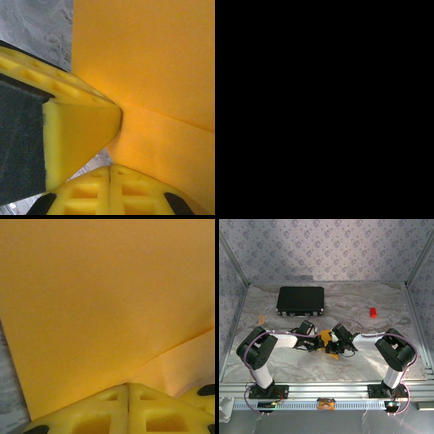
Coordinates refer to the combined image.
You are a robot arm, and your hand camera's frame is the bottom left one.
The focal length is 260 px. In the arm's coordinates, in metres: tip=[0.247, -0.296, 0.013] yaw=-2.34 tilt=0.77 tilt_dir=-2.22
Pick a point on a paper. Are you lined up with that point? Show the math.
Paper: pixel (107, 264)
Spot straight below the gripper: (124, 397)
Gap right in the image ≈ -0.008 m
Gap up in the image ≈ 0.051 m
Image right, in the arm's axes = (cos(yaw), sin(yaw)) = (cos(-2.34), sin(-2.34)) = (-0.696, -0.718)
Image up, in the arm's axes = (-sin(yaw), cos(yaw)) = (0.718, -0.696)
Move = gap right × image right + gap up × image up = -0.008 × (-0.696, -0.718) + 0.051 × (0.718, -0.696) = (0.042, -0.030) m
Goal = tip + move = (0.247, -0.296) + (0.042, -0.030) = (0.289, -0.326) m
Distance to move = √(0.042² + (-0.030)²) = 0.052 m
Lined up (within 0.02 m)? 0.052 ≥ 0.02, so no
